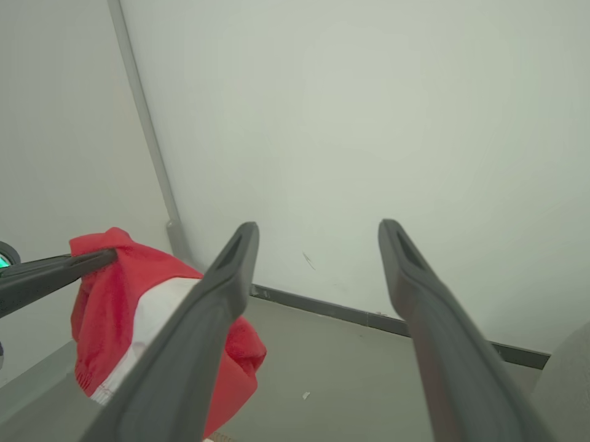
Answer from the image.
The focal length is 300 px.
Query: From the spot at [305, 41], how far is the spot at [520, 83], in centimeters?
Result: approx 34.6 cm
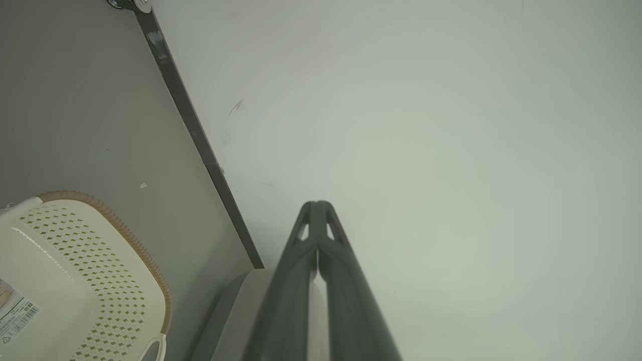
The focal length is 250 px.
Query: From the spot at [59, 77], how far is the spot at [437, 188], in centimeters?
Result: approx 86.1 cm
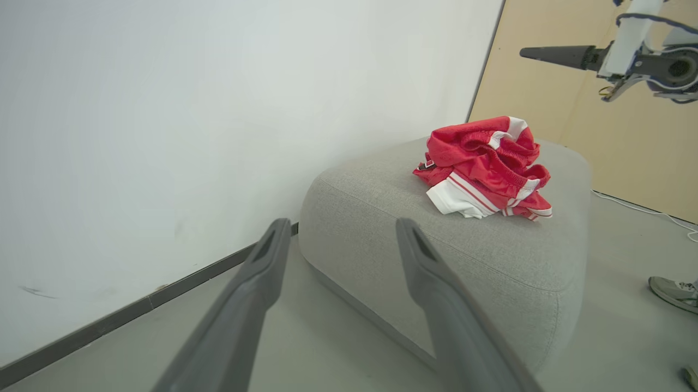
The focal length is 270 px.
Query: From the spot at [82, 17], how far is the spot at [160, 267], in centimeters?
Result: approx 47.6 cm
